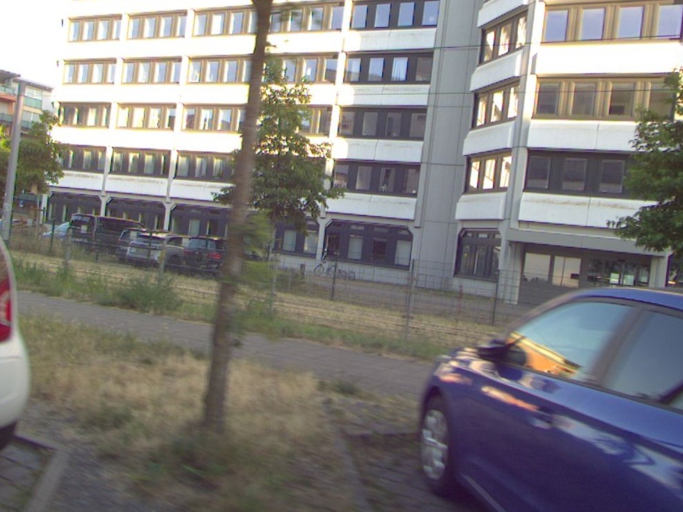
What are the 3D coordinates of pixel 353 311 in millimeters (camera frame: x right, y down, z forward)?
(299, 1395, 18085)

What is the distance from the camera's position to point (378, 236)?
40.7m

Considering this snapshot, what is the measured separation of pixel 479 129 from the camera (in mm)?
34479

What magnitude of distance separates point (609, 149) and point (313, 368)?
2562 cm

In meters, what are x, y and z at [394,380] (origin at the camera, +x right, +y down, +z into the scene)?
(0.57, 1.31, 7.56)

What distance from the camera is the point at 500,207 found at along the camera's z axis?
31584 mm

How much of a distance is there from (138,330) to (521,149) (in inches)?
1010

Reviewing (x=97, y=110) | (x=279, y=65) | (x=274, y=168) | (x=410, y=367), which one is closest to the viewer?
(x=279, y=65)

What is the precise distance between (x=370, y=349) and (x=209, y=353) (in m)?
2.76

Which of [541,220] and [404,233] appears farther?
[404,233]

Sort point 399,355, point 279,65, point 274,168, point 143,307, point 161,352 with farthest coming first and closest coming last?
1. point 274,168
2. point 143,307
3. point 399,355
4. point 161,352
5. point 279,65

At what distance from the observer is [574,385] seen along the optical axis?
10.0 ft

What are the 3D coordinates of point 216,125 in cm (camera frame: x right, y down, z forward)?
(-842, -847, 4583)

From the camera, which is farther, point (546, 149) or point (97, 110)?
point (97, 110)

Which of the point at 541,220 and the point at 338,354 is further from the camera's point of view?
the point at 541,220

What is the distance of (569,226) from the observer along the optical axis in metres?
30.2

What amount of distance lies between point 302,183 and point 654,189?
11.3 meters

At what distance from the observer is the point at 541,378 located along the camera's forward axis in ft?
10.9

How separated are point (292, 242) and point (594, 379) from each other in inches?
1600

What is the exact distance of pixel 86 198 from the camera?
5177 cm

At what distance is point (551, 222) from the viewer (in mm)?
30329

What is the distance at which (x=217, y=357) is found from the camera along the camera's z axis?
7338mm

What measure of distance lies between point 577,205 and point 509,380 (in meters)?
28.0
